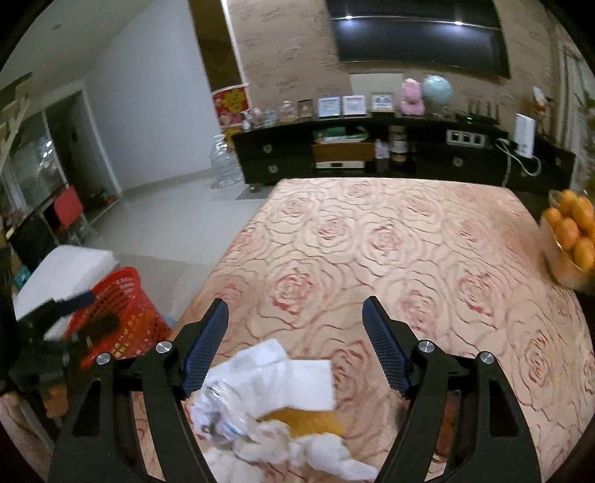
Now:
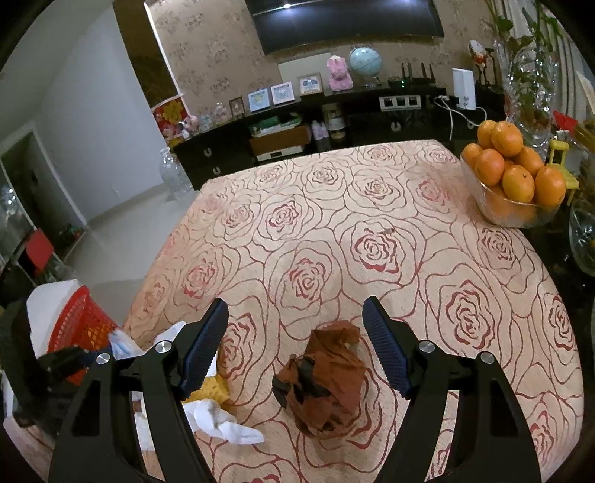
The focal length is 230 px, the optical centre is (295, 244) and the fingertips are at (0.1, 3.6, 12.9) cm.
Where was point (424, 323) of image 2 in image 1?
[510, 363]
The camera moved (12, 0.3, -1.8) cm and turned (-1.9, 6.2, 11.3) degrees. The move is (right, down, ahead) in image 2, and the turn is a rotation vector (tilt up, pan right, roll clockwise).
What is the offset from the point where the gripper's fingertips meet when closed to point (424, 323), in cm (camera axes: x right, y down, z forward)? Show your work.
Same point in image 1: (510, 363)
Lens distortion: too large to triangulate
Depth ~ 18.9 cm
Right of the camera ~ 12.6 cm
Down from the camera ~ 7.8 cm
From the fingertips = (right, down, depth) - fingertips = (12.6, 7.8, 18.9) - (0.1, 3.6, 12.9) = (12.5, 4.2, 6.0) cm
Is that point where the fingertips would close? no
